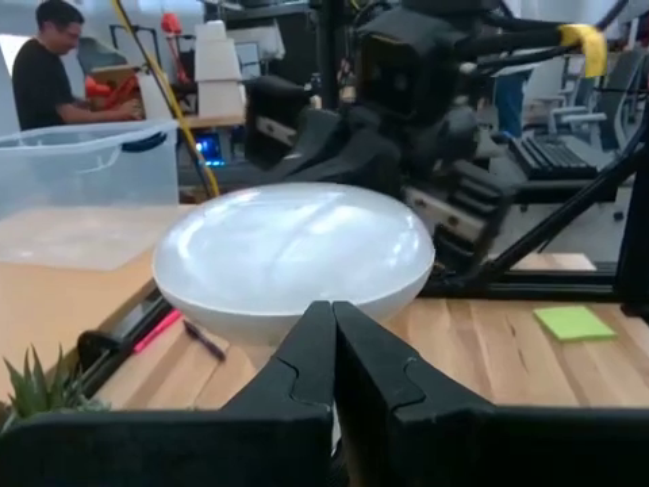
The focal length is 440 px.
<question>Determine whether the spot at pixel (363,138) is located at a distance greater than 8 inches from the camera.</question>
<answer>yes</answer>
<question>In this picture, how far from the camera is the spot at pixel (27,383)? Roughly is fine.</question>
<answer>about 15 inches</answer>
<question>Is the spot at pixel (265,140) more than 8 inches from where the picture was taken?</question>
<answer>yes</answer>
